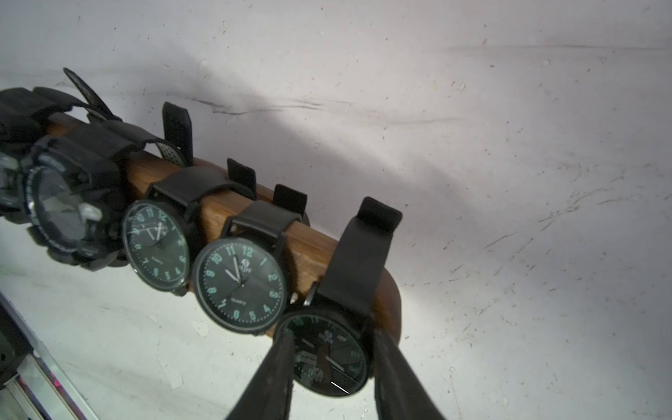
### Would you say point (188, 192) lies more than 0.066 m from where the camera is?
yes

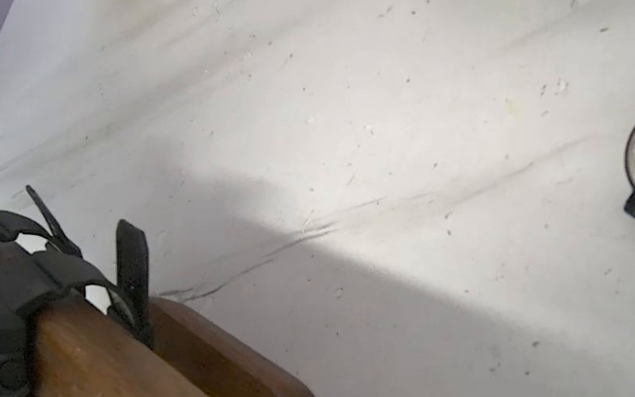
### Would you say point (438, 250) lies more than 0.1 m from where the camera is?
yes

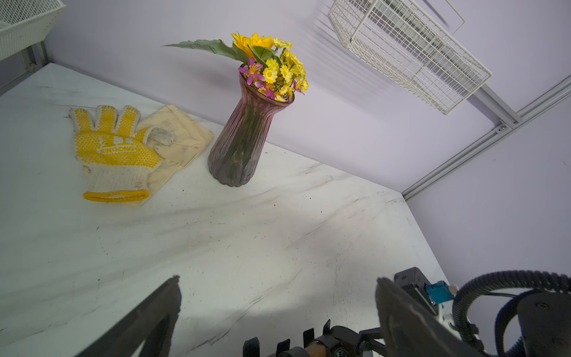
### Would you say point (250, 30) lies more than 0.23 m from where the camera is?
yes

